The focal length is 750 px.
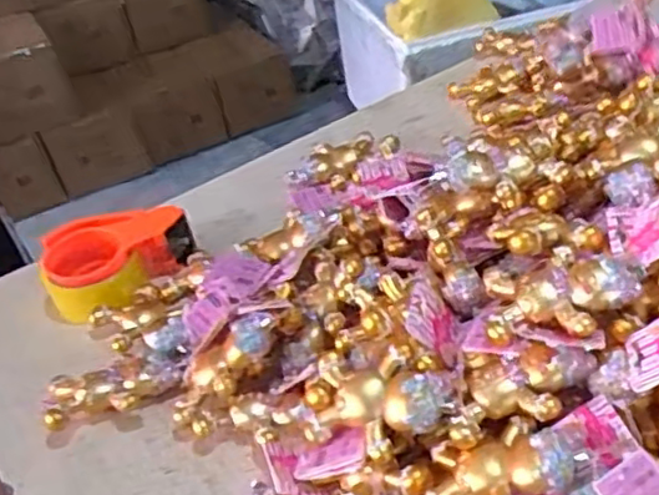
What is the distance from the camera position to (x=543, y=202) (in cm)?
62.9

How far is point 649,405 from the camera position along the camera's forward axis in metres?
0.500

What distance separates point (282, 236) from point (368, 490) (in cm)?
34.1

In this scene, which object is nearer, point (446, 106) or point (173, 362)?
point (173, 362)

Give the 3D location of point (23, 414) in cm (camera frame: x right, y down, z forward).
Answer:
(-28.2, 15.7, 73.4)

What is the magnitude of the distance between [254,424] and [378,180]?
10.11 inches

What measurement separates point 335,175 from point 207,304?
284 millimetres

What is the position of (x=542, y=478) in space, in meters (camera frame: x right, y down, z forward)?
(0.137, 0.149, 0.461)

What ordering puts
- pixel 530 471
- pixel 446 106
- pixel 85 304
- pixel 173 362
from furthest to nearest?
1. pixel 446 106
2. pixel 85 304
3. pixel 173 362
4. pixel 530 471

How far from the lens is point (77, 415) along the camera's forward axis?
0.695 m

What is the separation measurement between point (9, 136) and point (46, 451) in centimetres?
229.1

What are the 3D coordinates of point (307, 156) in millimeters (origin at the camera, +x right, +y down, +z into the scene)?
(-26, -117, 981)

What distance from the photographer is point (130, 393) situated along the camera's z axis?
2.259ft

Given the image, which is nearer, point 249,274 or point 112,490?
point 112,490

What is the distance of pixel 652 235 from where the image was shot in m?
0.512

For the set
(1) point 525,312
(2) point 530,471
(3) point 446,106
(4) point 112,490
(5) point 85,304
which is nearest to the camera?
(2) point 530,471

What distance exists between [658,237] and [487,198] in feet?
0.611

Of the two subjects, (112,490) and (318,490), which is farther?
(112,490)

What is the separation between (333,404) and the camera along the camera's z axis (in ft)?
1.818

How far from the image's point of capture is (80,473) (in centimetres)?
65.9

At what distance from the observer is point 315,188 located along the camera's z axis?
3.107 ft

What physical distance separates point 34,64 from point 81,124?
257 millimetres

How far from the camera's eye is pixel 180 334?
72.9 cm
